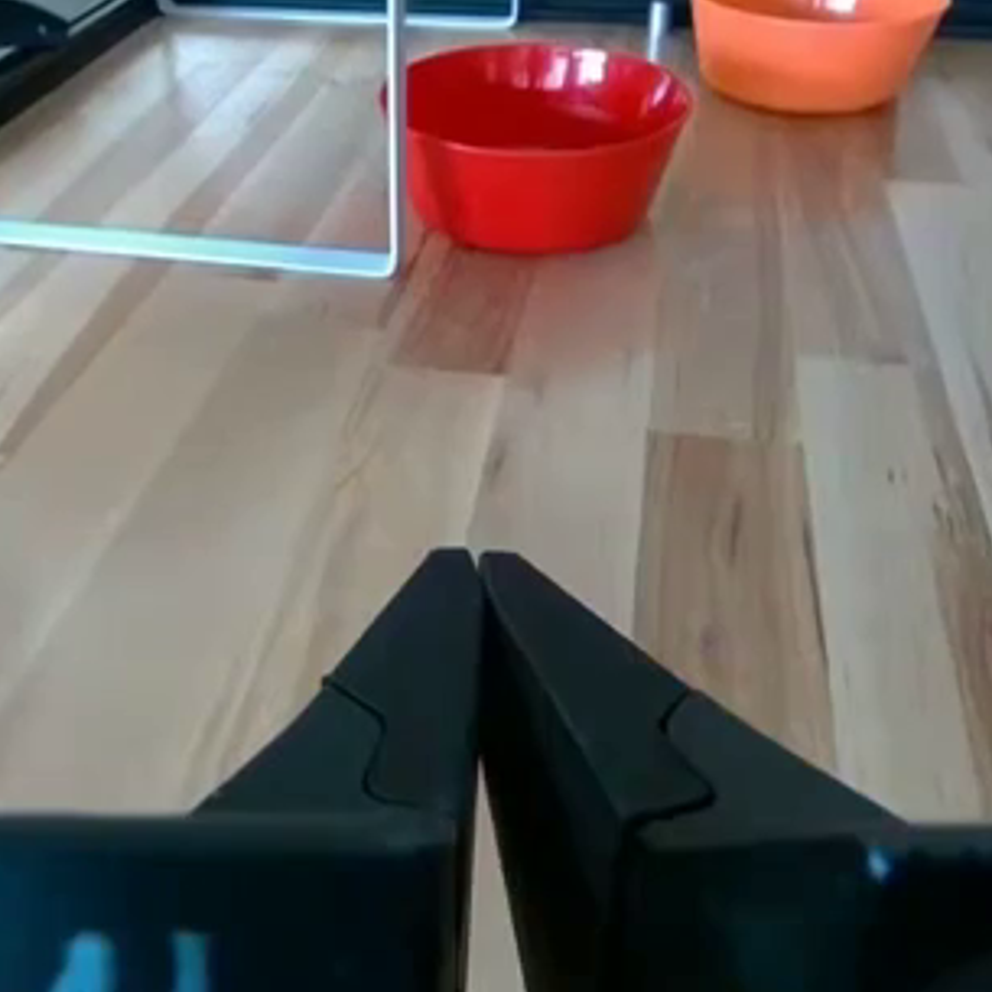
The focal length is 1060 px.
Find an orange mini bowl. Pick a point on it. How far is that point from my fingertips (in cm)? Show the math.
Where the fingertips would meet: pixel (491, 615), depth ≈ 11.0 cm
Orange mini bowl: pixel (772, 37), depth ≈ 47.2 cm
Ahead = object depth − fingertip depth = 47.2 − 11.0 = 36.2 cm
Right of the fingertips ≈ 16.0 cm
Down from the fingertips ≈ -19.6 cm
Distance = √(ahead² + right² + down²) = √(36.2² + 16.0² + (-19.6)²) = 44.2 cm
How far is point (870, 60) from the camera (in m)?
0.470
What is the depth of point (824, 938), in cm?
4.1
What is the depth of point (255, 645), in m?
0.244
